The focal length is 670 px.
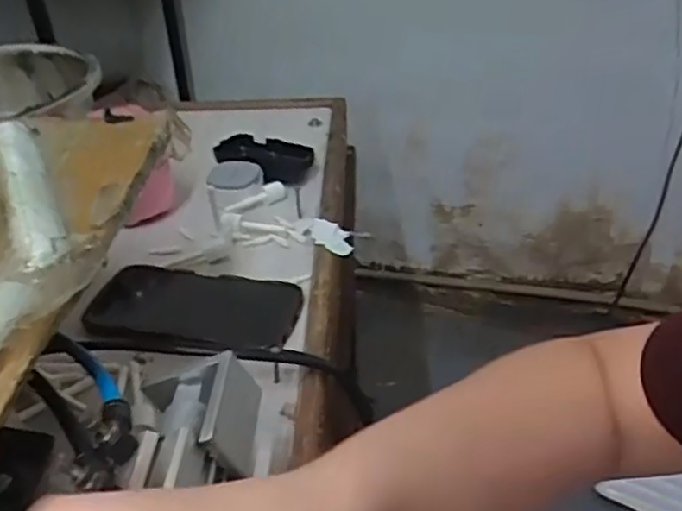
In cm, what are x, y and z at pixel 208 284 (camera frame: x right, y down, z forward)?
(-11.1, 2.4, 56.3)

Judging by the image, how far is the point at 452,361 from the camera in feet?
5.024

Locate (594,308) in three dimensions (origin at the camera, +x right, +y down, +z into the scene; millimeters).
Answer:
(571, 120, 1512)

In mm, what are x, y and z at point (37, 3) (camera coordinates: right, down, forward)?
(-469, -389, 1038)

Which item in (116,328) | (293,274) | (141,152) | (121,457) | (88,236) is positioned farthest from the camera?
(293,274)

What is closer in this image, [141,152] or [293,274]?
[141,152]

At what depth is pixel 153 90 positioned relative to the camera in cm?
156.3

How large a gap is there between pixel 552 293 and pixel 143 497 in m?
1.448

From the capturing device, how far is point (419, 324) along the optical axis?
58.37 inches

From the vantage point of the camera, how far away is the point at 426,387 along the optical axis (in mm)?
1562

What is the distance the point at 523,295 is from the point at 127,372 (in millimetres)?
1236

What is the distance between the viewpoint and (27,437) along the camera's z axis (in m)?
0.344

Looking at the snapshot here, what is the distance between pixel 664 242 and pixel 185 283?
3.606 ft

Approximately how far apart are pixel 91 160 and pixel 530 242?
1218 millimetres

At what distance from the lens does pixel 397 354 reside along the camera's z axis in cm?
147.1

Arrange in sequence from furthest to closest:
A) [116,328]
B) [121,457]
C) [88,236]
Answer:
[116,328] → [88,236] → [121,457]

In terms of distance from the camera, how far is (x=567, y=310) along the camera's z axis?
60.56 inches

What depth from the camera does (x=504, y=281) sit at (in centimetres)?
158.6

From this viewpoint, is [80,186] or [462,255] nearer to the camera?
[80,186]

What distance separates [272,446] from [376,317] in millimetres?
1068

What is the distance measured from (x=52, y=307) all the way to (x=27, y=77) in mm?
552

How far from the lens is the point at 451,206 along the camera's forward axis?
156.8cm

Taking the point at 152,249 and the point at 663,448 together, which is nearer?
the point at 663,448
